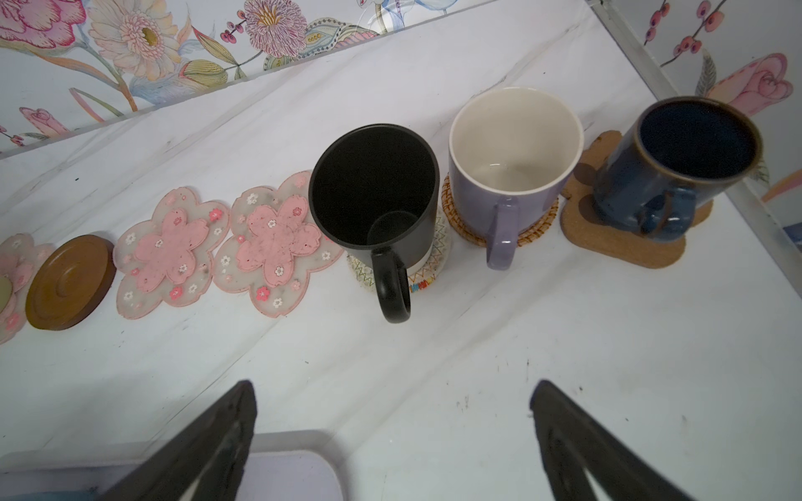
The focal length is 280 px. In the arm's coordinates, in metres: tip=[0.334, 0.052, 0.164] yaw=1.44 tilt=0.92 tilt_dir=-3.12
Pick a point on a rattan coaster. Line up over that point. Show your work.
Rattan coaster: pixel (463, 230)
Going straight down, the gripper lands at: (425, 384)
Offset right in the image ≈ 0.045 m
Offset up in the image ≈ 0.124 m
Image right, in the arm's axes = (cos(yaw), sin(yaw)) = (cos(1.44), sin(1.44)) = (0.130, 0.991)
Image up, in the arm's axes = (-sin(yaw), cos(yaw)) = (-0.991, 0.130)
Move = offset right × image right + offset up × image up = 0.045 × (0.130, 0.991) + 0.124 × (-0.991, 0.130) = (-0.117, 0.061) m
Goal = tip + move = (0.334, 0.052) + (-0.117, 0.061) = (0.217, 0.113) m
Length of the move = √((-0.117)² + 0.061²) = 0.132 m
Already lined up (within 0.02 m)? 0.132 ≥ 0.02, so no
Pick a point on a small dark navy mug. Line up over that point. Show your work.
Small dark navy mug: pixel (691, 147)
Going straight down, the gripper lands at: (425, 384)
Offset right in the image ≈ 0.202 m
Offset up in the image ≈ 0.141 m
Image right, in the arm's axes = (cos(yaw), sin(yaw)) = (cos(1.44), sin(1.44)) = (0.130, 0.991)
Image up, in the arm's axes = (-sin(yaw), cos(yaw)) = (-0.991, 0.130)
Move = offset right × image right + offset up × image up = 0.202 × (0.130, 0.991) + 0.141 × (-0.991, 0.130) = (-0.113, 0.219) m
Goal = tip + move = (0.334, 0.052) + (-0.113, 0.219) = (0.221, 0.271) m
Length of the move = √((-0.113)² + 0.219²) = 0.246 m
Already lined up (within 0.02 m)? 0.246 ≥ 0.02, so no
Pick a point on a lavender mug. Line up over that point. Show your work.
Lavender mug: pixel (516, 140)
Going straight down, the gripper lands at: (425, 384)
Offset right in the image ≈ 0.094 m
Offset up in the image ≈ 0.179 m
Image right, in the arm's axes = (cos(yaw), sin(yaw)) = (cos(1.44), sin(1.44)) = (0.130, 0.991)
Image up, in the arm's axes = (-sin(yaw), cos(yaw)) = (-0.991, 0.130)
Move = offset right × image right + offset up × image up = 0.094 × (0.130, 0.991) + 0.179 × (-0.991, 0.130) = (-0.165, 0.116) m
Goal = tip + move = (0.334, 0.052) + (-0.165, 0.116) = (0.169, 0.168) m
Length of the move = √((-0.165)² + 0.116²) = 0.202 m
Already lined up (within 0.02 m)? 0.202 ≥ 0.02, so no
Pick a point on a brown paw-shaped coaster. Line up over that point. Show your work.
Brown paw-shaped coaster: pixel (589, 234)
Going straight down, the gripper lands at: (425, 384)
Offset right in the image ≈ 0.150 m
Offset up in the image ≈ 0.109 m
Image right, in the arm's axes = (cos(yaw), sin(yaw)) = (cos(1.44), sin(1.44)) = (0.130, 0.991)
Image up, in the arm's axes = (-sin(yaw), cos(yaw)) = (-0.991, 0.130)
Move = offset right × image right + offset up × image up = 0.150 × (0.130, 0.991) + 0.109 × (-0.991, 0.130) = (-0.089, 0.163) m
Goal = tip + move = (0.334, 0.052) + (-0.089, 0.163) = (0.245, 0.215) m
Length of the move = √((-0.089)² + 0.163²) = 0.186 m
Already lined up (within 0.02 m)? 0.186 ≥ 0.02, so no
